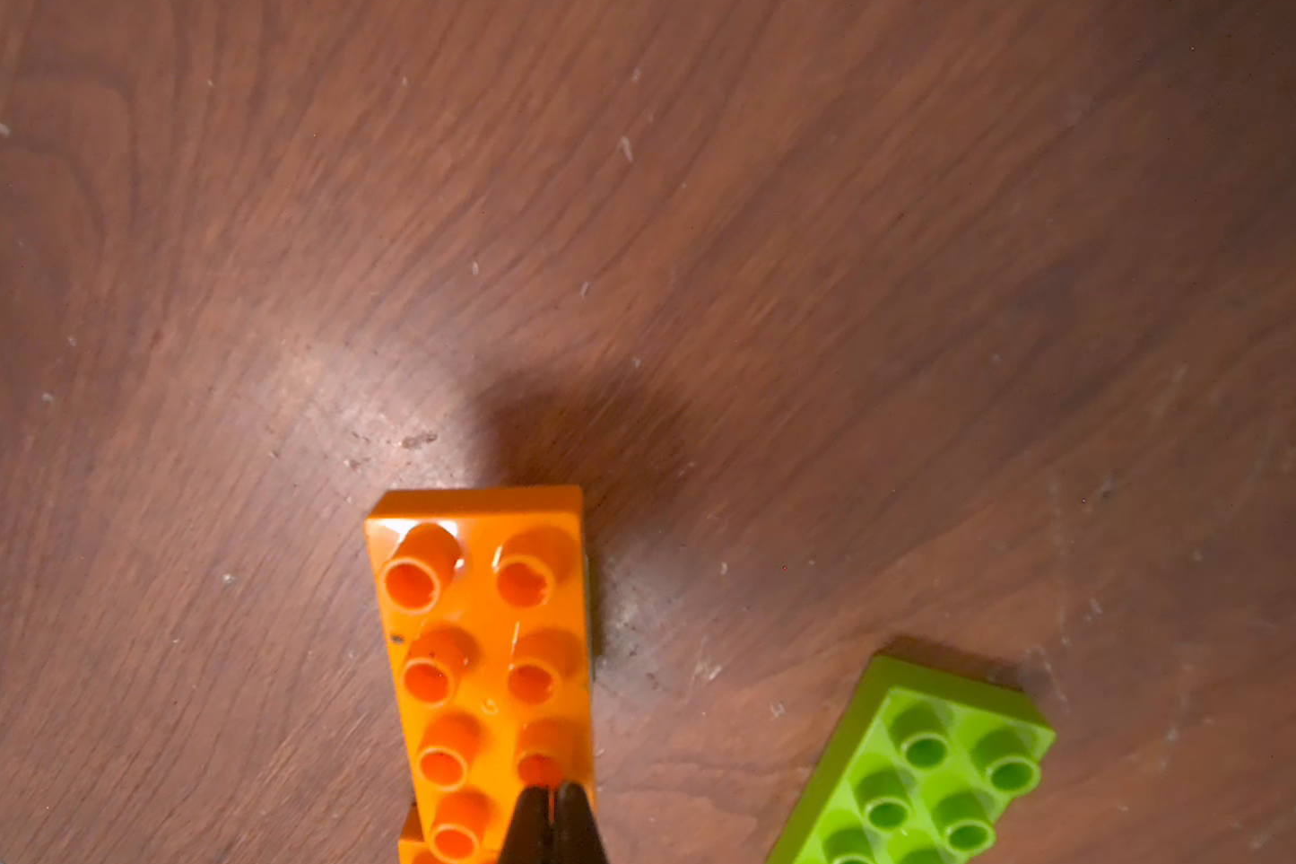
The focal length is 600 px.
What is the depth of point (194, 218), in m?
0.108
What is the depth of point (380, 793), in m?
0.154
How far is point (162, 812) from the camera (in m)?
0.168
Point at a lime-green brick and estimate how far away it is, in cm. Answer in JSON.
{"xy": [936, 749], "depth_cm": 11.3}
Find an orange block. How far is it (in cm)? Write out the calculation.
Position in the image: (475, 554)
Endpoints: (395, 682), (588, 674)
Size in the image = √((588 - 395)² + (682 - 674)²) = 193 px
Real size ≈ 3.0 cm
Distance from the camera = focal length · real size / size in the image = 600 · 3.0 / 193 = 9.3 cm
